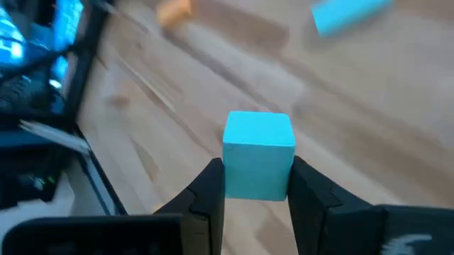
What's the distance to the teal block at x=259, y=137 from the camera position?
9.5 centimeters
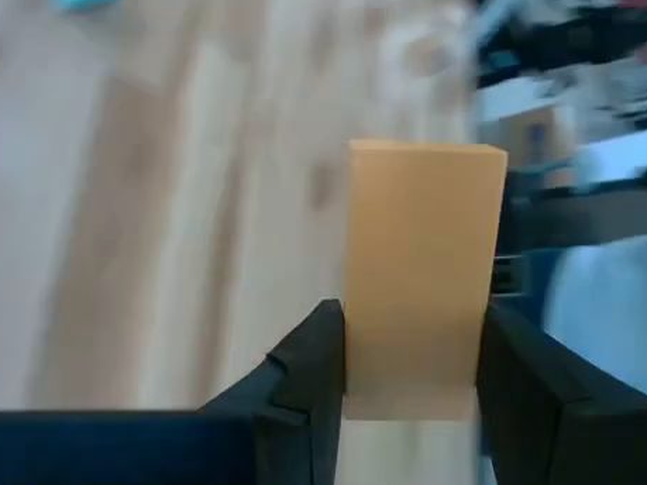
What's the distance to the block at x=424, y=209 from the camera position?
9.0 centimeters
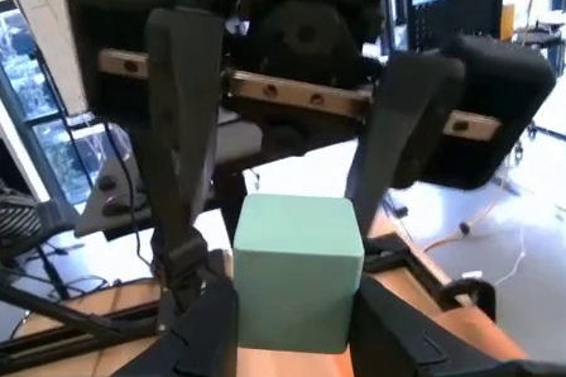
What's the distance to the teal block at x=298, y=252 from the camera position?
9.0 centimeters
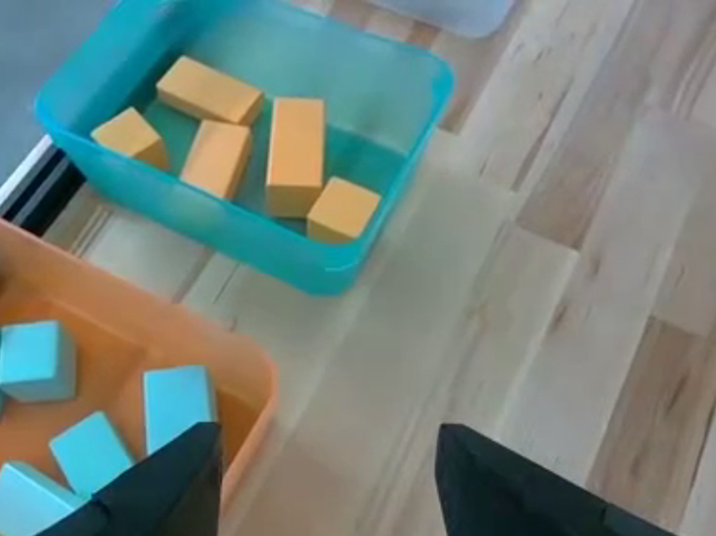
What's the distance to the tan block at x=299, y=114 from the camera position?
34.0 centimeters
